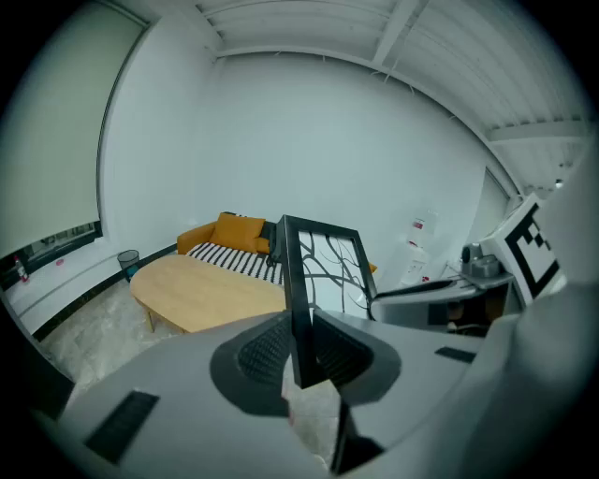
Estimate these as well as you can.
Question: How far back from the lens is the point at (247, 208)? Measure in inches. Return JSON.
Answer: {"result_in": 58.6}

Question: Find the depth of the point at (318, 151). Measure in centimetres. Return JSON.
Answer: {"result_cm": 129.2}

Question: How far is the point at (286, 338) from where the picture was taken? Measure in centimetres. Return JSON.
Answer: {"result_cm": 9.6}

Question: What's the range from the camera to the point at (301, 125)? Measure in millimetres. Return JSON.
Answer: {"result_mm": 1225}

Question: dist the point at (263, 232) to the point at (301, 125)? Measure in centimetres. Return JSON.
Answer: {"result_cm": 119.1}

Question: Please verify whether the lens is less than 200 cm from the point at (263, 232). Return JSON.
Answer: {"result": true}

